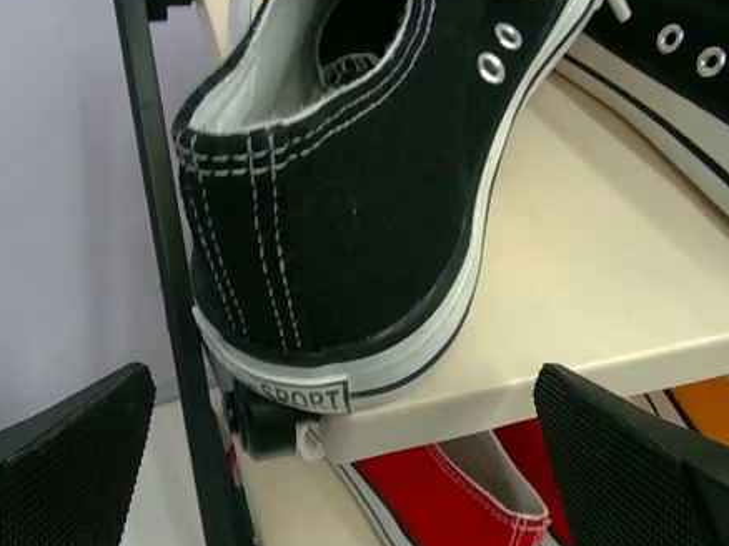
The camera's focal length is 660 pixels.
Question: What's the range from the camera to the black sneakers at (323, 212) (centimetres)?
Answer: Looks like 11.6 centimetres.

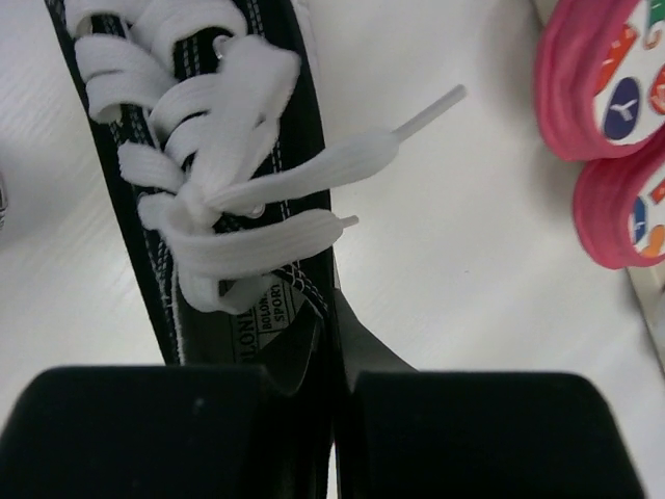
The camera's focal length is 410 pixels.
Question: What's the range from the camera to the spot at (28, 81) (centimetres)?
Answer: Looks like 17.0 centimetres.

